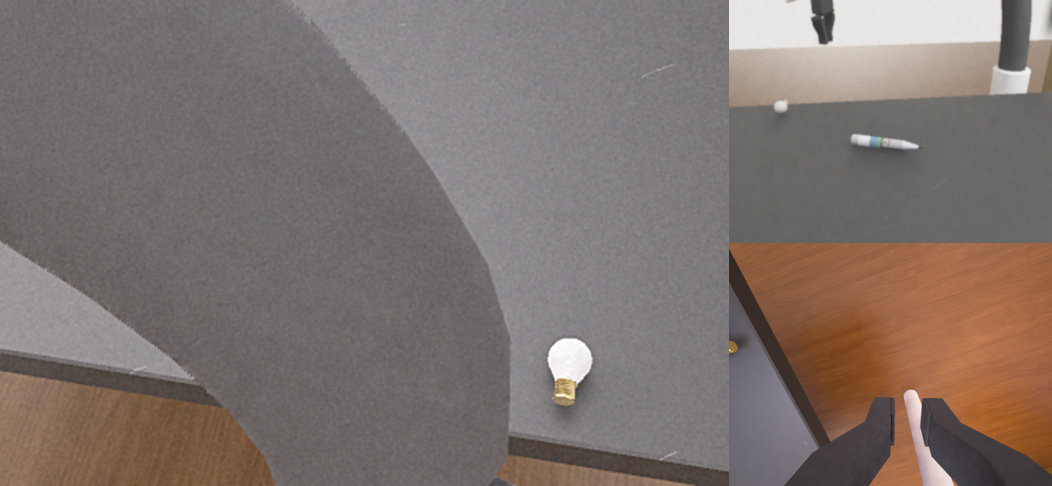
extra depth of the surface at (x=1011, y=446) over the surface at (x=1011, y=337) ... 0.218m
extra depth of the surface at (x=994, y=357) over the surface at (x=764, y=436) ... 0.846m
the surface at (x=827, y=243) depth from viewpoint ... 0.877m
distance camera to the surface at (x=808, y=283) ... 0.925m
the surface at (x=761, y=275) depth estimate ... 0.910m
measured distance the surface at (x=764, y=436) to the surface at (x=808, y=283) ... 0.928m
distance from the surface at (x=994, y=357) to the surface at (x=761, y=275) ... 1.407m
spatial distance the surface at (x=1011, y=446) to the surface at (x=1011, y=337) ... 0.810m
